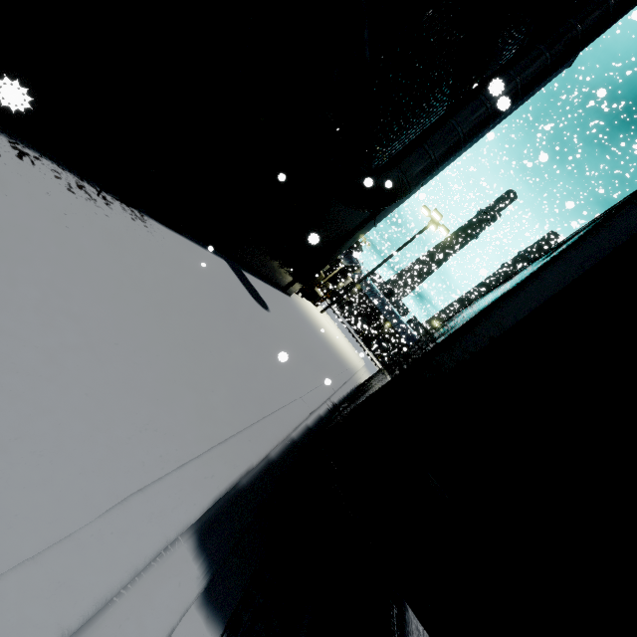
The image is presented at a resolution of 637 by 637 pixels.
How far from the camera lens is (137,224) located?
4996 millimetres

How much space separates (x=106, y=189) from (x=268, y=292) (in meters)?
6.02

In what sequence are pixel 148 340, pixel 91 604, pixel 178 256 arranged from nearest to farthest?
pixel 91 604, pixel 148 340, pixel 178 256

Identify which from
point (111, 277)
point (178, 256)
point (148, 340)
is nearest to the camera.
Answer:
point (148, 340)

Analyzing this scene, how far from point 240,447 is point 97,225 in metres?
3.16

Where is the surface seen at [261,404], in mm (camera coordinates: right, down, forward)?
(-779, 1172, 4336)

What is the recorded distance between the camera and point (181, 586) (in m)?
2.02

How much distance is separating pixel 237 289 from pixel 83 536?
6187 millimetres

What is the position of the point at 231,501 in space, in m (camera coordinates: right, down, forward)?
(-0.80, 1.67, 2.91)

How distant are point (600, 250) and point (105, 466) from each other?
331 cm

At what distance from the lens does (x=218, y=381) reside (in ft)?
12.3

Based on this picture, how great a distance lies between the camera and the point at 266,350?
6.09 m

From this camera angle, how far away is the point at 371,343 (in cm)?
4947

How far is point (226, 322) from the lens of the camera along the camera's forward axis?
5.33 meters

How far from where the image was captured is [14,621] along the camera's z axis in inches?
47.4

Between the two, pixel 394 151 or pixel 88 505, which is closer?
pixel 88 505

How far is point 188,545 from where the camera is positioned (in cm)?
225

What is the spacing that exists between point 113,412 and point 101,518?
2.45 ft

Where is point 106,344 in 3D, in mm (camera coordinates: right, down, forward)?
(-1754, 219, 2641)

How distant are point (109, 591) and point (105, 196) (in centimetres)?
488

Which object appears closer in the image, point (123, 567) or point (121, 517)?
point (123, 567)

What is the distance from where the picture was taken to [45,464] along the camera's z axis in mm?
1668

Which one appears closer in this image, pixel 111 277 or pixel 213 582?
pixel 213 582
